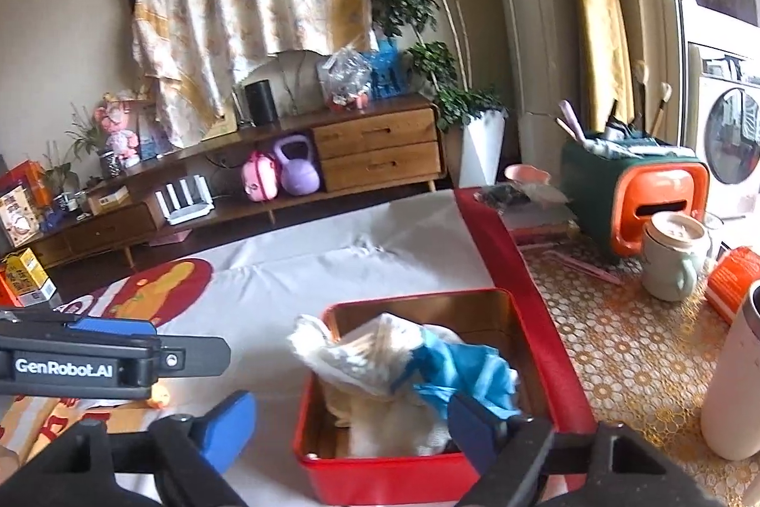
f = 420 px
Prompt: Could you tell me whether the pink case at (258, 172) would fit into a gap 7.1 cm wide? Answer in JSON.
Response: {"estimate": false}

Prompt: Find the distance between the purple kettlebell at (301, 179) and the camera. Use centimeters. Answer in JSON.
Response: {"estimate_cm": 166.3}

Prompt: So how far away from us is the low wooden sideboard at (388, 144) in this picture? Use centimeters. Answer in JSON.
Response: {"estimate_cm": 157.8}

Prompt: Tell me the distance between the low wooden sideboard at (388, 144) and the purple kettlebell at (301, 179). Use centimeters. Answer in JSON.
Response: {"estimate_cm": 38.5}

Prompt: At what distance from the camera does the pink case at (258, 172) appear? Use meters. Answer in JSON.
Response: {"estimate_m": 1.652}

